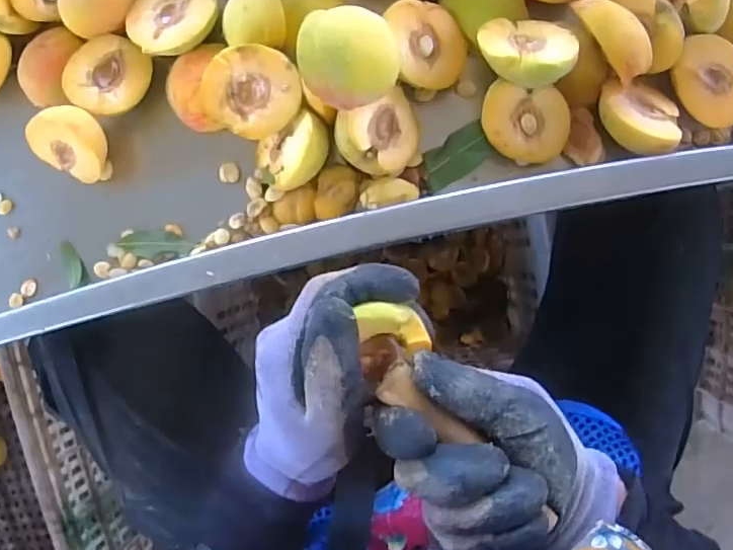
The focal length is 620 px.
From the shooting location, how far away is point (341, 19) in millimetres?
339

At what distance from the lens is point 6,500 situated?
0.85m

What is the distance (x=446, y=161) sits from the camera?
1.386 ft

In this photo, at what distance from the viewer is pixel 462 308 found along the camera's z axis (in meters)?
0.75

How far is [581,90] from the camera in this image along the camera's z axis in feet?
1.31

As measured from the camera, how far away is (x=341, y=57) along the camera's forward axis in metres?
0.33

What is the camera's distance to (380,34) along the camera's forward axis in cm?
34.9

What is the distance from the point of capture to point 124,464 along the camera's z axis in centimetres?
46.0

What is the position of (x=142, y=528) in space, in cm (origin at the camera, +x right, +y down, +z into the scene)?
(-18.6, 21.4, 47.0)

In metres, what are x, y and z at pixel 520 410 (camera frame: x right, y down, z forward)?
(0.074, 0.061, 0.282)

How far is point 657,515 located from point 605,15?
0.958 feet

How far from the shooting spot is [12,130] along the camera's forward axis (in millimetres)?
427

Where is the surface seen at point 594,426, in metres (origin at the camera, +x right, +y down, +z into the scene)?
(0.162, 0.096, 0.402)
